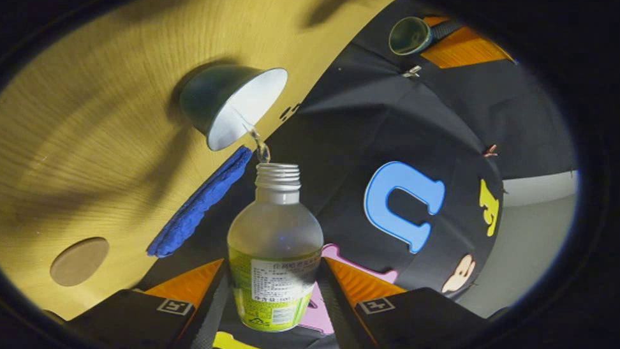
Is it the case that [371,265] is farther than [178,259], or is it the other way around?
[371,265]

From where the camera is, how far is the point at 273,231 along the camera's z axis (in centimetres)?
10.3

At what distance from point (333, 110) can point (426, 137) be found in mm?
348

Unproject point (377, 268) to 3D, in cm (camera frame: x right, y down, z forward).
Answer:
(22.5, 31.4, 49.7)

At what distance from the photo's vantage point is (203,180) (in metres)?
0.312

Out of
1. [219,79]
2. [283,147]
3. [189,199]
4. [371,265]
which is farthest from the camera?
[283,147]

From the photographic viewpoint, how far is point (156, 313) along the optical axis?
3.7 centimetres

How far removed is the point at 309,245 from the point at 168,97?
14.8 centimetres

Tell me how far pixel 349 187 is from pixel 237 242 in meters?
0.521

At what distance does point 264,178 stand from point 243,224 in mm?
34

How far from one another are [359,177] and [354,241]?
23.5 centimetres

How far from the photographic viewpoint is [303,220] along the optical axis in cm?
11.5

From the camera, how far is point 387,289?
3.37 inches

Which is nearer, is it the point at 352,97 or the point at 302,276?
the point at 302,276

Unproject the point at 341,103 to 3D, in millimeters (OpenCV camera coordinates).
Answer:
(116, -272, 602)

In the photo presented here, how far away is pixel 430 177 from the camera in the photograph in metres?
0.591

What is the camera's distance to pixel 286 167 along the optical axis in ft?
0.383

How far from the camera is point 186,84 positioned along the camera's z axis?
9.9 centimetres

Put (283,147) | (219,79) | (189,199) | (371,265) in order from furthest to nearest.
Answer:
(283,147)
(371,265)
(189,199)
(219,79)

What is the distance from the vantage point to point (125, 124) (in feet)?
0.226

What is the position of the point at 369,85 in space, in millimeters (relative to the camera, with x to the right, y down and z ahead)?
(219, -346, 556)

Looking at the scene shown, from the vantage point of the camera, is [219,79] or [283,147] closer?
[219,79]

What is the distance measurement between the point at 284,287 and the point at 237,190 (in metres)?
0.442
